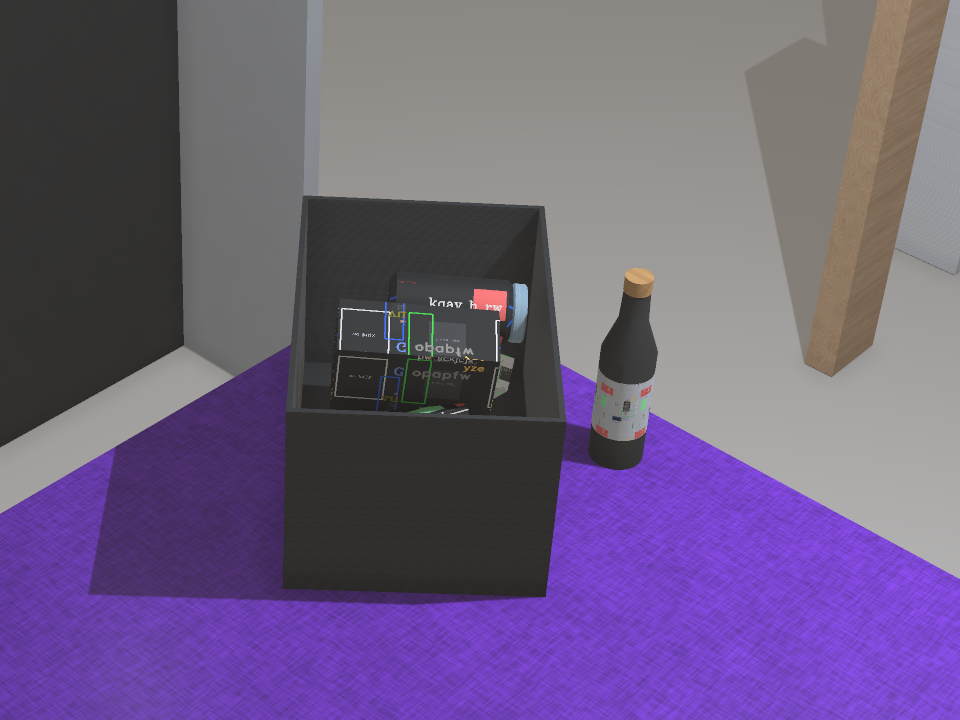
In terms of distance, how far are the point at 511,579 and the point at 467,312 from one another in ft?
0.88

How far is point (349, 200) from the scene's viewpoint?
218.6 cm

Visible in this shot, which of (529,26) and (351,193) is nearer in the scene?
(351,193)

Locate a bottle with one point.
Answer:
[625,379]

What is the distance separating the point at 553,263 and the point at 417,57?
0.89 m

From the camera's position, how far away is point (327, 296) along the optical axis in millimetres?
2258

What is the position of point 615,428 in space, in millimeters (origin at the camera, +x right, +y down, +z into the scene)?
(144, 73, 2164)

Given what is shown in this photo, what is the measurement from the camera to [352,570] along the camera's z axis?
199.8cm

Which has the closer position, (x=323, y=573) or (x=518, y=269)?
(x=323, y=573)

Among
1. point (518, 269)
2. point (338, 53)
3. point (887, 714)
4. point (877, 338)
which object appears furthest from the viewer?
point (338, 53)

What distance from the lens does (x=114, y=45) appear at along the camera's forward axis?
3278 mm

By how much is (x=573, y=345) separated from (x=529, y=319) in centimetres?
158.4

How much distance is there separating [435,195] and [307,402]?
2.04 metres

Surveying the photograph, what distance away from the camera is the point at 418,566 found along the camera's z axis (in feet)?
6.55

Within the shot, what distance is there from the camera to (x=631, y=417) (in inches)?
84.86

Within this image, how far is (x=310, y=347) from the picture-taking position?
2.30 m

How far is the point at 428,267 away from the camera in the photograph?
2.24 meters

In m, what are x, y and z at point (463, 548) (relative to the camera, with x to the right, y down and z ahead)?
(-0.016, 0.183, 1.985)
